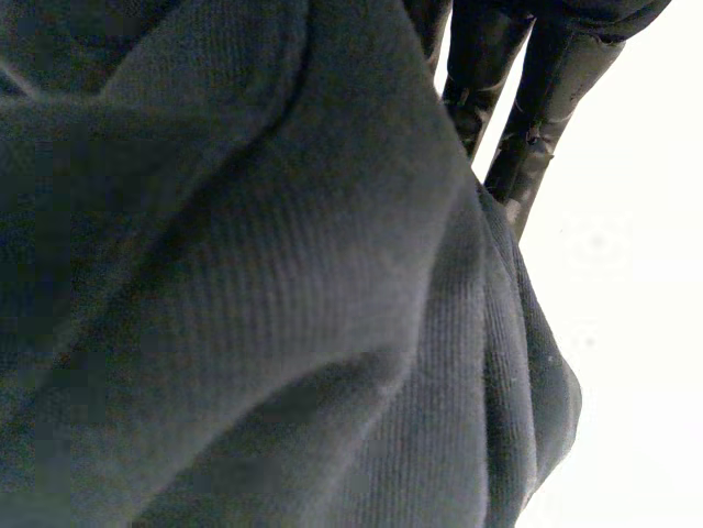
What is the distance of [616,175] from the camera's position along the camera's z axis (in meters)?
0.500

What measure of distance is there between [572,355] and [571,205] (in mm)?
180

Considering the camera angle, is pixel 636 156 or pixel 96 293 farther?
pixel 636 156

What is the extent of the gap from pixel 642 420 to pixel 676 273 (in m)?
0.165

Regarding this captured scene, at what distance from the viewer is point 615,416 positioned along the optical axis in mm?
482

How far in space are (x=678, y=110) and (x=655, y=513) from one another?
1.430 ft

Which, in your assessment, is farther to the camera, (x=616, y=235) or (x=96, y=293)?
(x=616, y=235)

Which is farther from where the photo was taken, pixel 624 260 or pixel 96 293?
pixel 624 260

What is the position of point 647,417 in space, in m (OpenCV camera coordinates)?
(0.328, 0.171, 0.468)

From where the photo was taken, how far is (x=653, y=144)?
0.485 meters

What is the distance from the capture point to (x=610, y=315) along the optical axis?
19.40 inches

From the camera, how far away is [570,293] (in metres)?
0.514

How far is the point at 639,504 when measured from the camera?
1.505 feet

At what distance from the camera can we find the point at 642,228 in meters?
0.484

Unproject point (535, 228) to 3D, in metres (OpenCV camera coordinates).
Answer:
(0.234, -0.040, 0.539)

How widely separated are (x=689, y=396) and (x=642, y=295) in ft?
0.369

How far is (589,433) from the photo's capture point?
0.489 m

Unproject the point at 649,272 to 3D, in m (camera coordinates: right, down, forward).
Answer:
(0.336, 0.013, 0.477)

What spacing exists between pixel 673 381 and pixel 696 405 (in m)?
0.029

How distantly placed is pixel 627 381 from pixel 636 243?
0.155m

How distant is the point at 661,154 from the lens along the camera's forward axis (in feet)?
1.576
